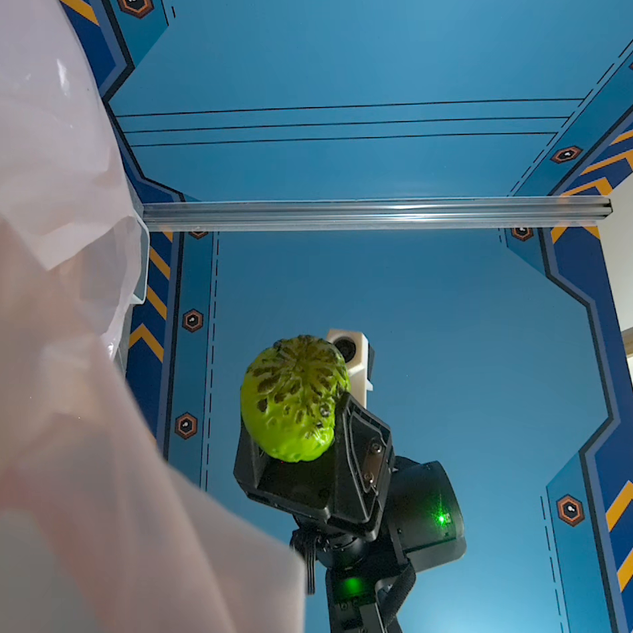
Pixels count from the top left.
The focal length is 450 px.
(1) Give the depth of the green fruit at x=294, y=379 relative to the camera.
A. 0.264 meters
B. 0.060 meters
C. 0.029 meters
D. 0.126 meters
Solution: A.
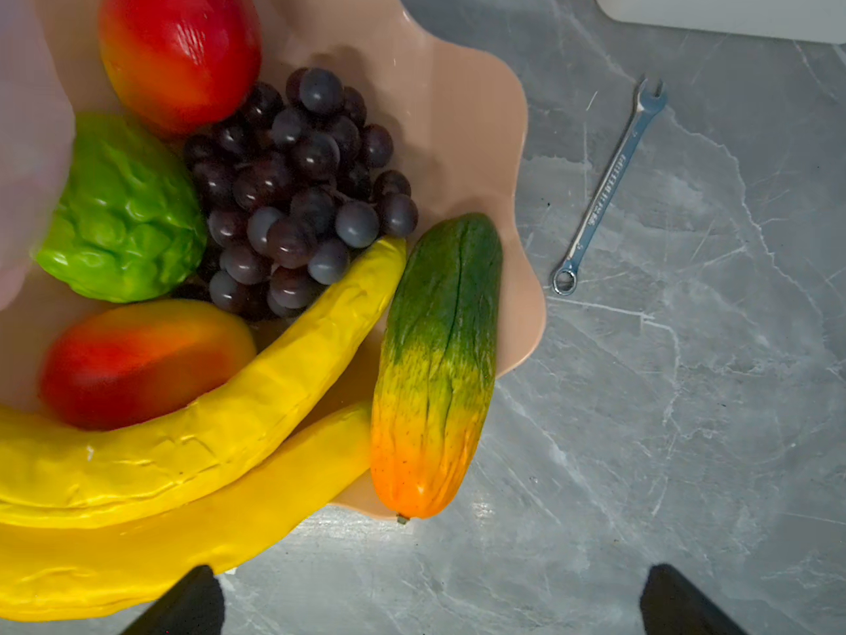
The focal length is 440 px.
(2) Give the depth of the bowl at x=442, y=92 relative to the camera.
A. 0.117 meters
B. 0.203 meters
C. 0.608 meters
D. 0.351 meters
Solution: B.
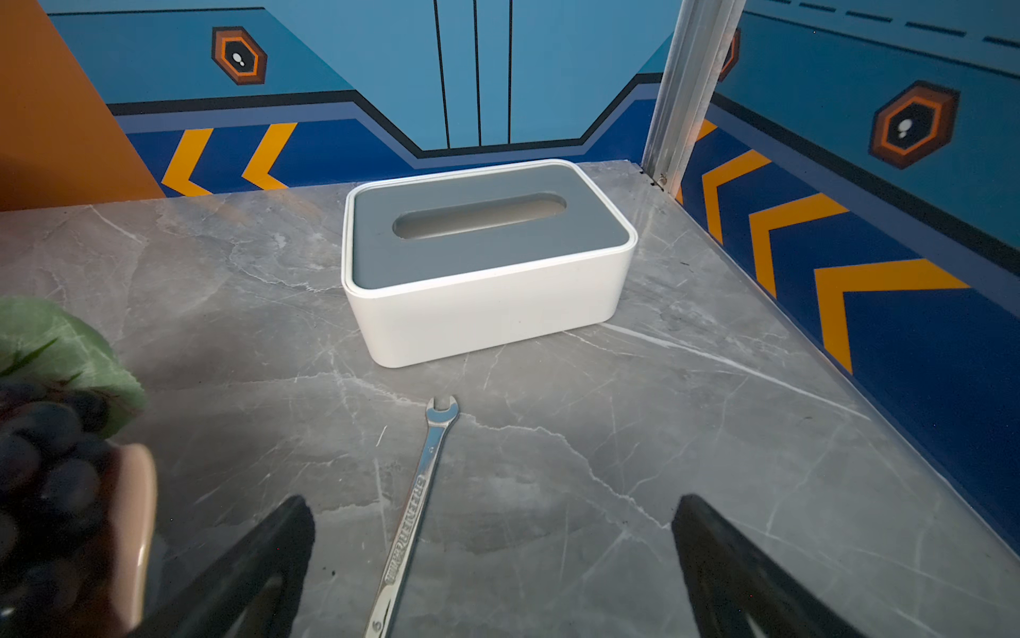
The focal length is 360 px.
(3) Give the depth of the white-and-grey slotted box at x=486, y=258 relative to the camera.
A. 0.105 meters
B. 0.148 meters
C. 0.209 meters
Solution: C.
